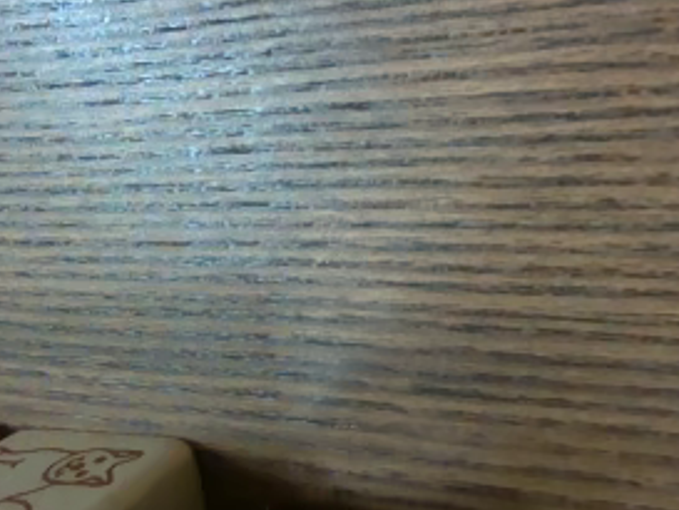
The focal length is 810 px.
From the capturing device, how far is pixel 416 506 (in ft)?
0.296

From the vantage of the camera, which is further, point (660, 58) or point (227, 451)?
point (227, 451)

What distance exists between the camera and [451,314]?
3.30 inches

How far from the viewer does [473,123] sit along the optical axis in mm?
79

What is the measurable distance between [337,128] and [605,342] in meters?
0.034

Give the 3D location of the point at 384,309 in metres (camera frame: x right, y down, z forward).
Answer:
(0.005, 0.006, 0.086)

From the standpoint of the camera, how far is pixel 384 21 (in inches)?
3.13

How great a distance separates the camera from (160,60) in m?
0.089

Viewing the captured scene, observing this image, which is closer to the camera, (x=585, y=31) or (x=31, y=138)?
(x=585, y=31)

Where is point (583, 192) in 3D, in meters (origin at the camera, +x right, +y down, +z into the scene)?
(0.022, -0.006, 0.076)

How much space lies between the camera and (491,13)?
7.6cm

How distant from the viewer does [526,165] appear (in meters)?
0.078

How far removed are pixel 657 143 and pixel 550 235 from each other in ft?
0.041

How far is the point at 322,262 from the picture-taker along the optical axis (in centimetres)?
8.8

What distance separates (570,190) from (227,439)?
5.0 cm

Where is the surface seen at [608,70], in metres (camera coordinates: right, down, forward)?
(0.024, -0.016, 0.073)

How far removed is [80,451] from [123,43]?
5.1 centimetres

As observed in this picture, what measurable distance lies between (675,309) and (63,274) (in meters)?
0.071

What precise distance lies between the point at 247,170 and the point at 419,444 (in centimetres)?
3.5

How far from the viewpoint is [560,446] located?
8.3cm
